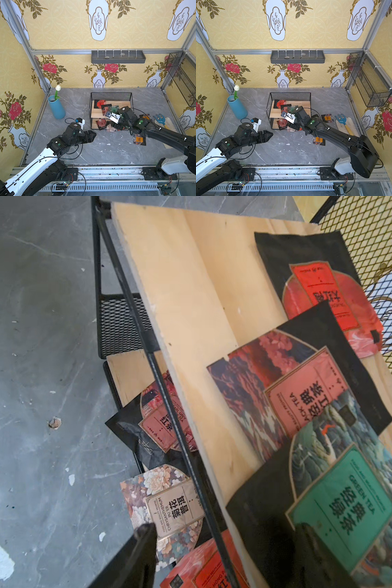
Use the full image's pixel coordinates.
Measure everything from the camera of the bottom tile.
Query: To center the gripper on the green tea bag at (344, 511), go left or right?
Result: right
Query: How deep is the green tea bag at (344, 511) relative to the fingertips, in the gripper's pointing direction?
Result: 1 centimeter
